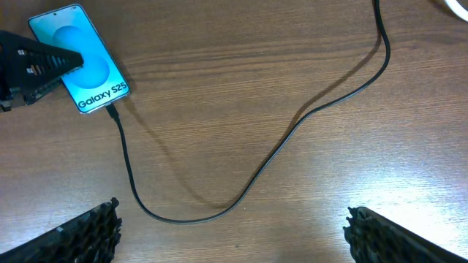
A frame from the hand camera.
Query: How far off is the phone at pixel (62, 28) from whoever took this picture (cm)?
Result: 31 cm
Query: vertical distance from gripper axis to the phone at pixel (62, 28) (end-effector frame) (cm)?
Result: 7 cm up
Query: Lateral offset direction of the phone at pixel (62, 28) relative to the TCP: left or right?
Result: Left
